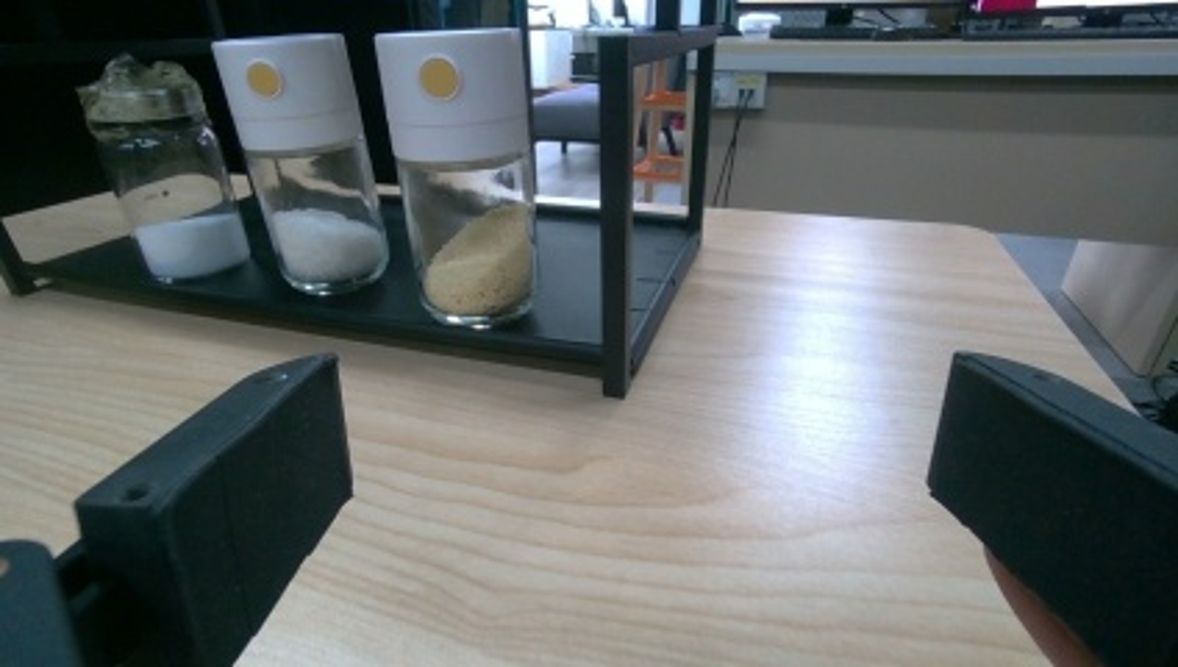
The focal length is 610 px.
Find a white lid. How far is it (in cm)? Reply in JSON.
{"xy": [451, 70], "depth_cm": 22.9}
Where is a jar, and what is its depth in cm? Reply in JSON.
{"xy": [148, 123], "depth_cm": 31.8}
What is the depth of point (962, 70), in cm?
133.2
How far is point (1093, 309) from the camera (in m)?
1.728
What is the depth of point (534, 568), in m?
0.180
